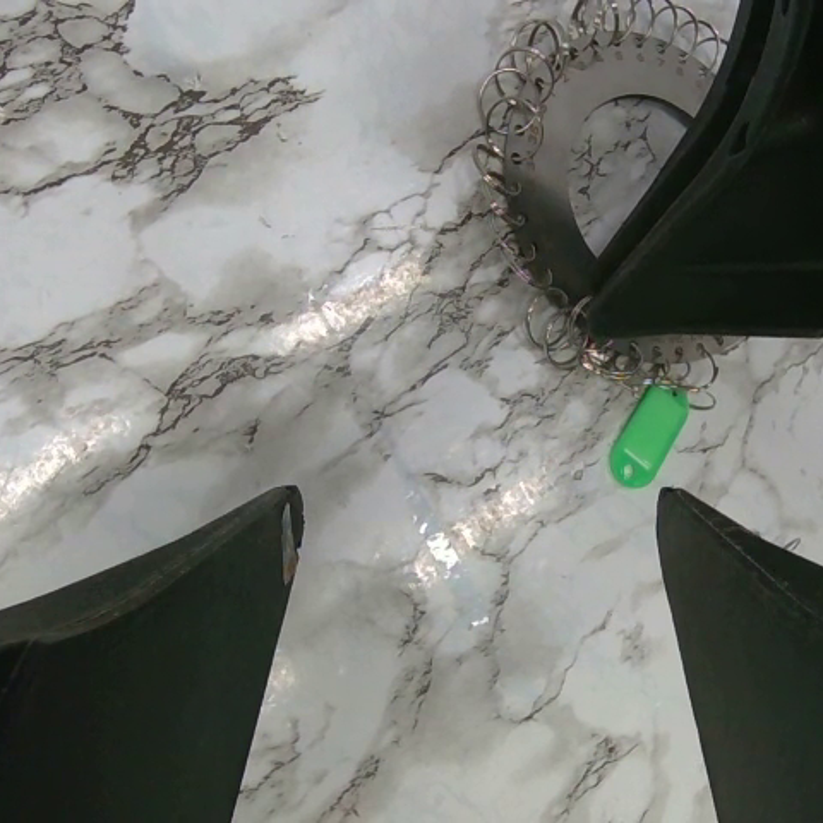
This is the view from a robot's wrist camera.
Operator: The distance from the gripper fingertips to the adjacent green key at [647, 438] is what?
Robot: 138 millimeters
